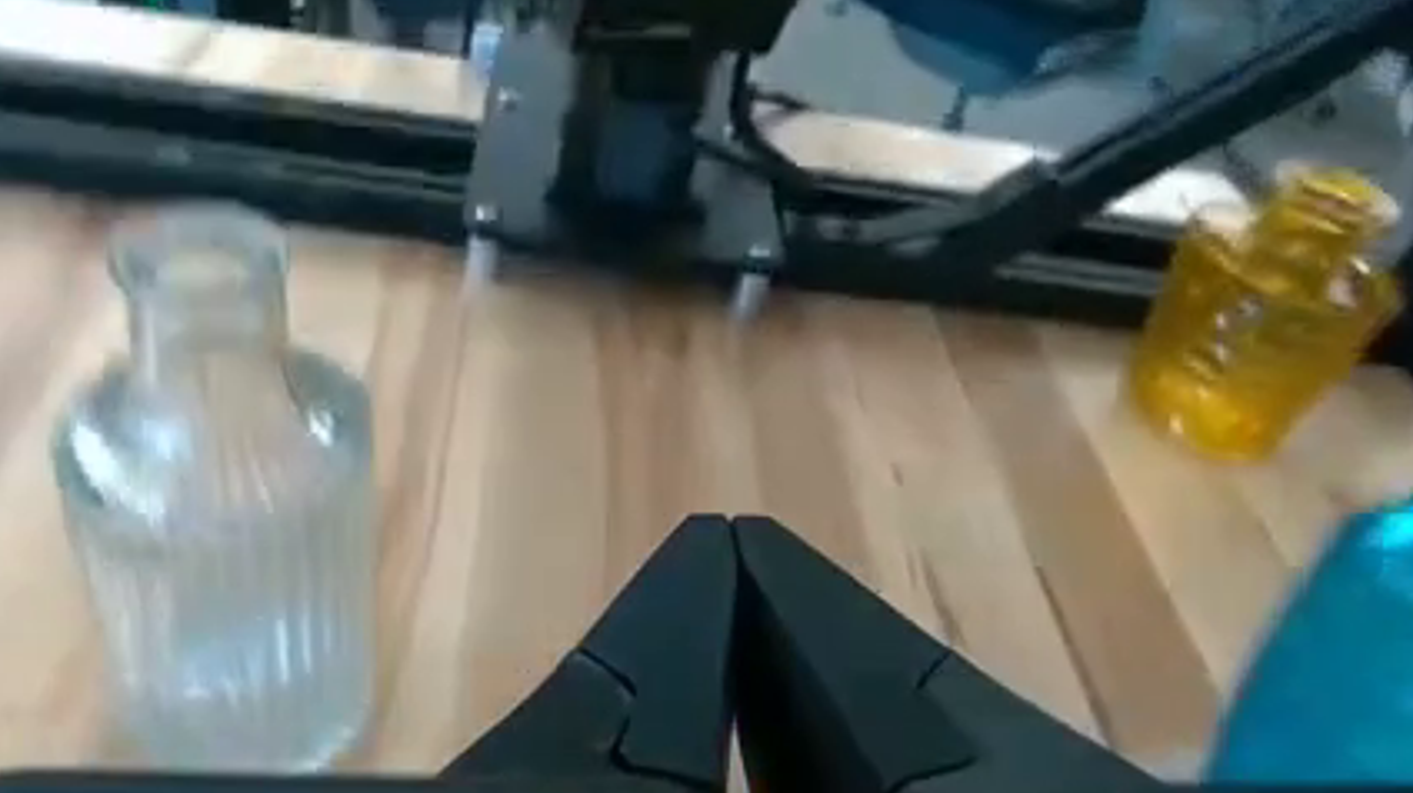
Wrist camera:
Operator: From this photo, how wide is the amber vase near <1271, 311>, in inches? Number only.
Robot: 2.9
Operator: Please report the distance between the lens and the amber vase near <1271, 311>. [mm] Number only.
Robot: 370
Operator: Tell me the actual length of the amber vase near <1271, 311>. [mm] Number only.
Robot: 111
